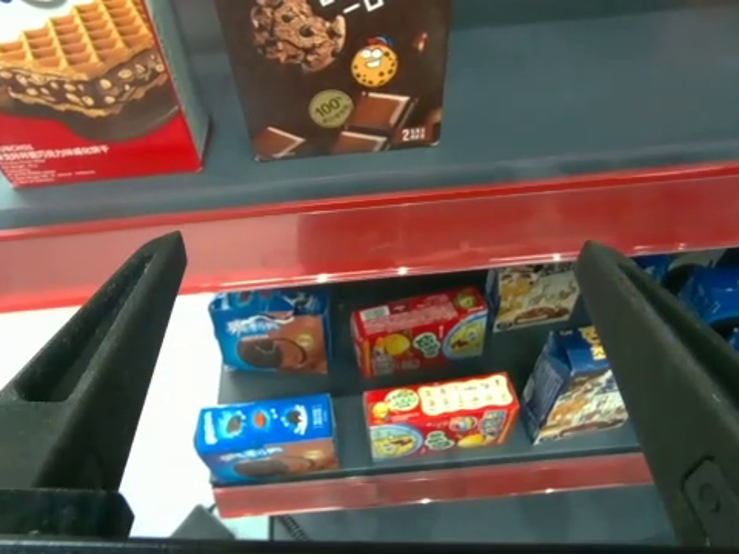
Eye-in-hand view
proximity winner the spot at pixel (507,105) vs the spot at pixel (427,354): the spot at pixel (507,105)
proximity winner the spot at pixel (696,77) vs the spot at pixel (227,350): the spot at pixel (696,77)
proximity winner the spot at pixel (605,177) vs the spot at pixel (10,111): the spot at pixel (10,111)
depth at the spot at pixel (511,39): 29.9 centimetres
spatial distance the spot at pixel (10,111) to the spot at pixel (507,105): 21.6 centimetres
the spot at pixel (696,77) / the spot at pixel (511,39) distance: 9.8 centimetres
